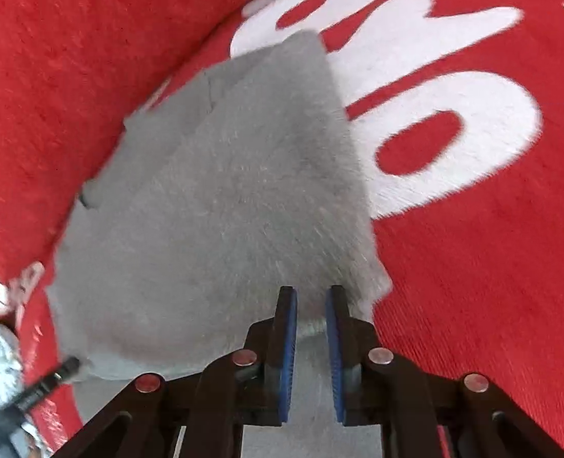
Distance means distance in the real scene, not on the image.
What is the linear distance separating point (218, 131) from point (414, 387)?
177 millimetres

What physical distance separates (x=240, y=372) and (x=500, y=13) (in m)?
0.208

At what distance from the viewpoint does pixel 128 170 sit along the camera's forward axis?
10.51 inches

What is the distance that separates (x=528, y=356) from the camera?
0.097 m

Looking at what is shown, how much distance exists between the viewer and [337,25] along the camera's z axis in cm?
16.8

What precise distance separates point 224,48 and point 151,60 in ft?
0.256

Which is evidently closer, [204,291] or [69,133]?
[204,291]

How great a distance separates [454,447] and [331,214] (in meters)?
0.112

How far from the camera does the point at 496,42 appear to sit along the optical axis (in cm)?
11.4

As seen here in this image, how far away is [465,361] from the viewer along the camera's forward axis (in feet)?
0.362

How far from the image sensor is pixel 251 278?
0.168 metres

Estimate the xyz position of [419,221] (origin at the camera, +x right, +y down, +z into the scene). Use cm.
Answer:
(6.0, -0.3, 13.0)

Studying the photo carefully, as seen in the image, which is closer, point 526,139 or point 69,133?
point 526,139

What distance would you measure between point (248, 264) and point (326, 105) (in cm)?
9.4

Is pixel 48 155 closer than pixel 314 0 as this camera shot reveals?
No

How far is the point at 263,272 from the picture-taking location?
0.164 metres

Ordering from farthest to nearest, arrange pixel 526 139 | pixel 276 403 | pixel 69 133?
pixel 69 133
pixel 526 139
pixel 276 403

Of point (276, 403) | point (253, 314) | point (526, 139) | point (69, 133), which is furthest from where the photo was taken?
point (69, 133)

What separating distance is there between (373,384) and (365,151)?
109 mm

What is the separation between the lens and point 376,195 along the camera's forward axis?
0.142 m

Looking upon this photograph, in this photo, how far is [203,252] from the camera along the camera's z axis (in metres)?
0.188

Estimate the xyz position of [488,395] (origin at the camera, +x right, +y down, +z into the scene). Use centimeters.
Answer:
(5.0, 4.3, 5.8)

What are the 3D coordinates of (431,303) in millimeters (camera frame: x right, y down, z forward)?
(64, 33, 124)
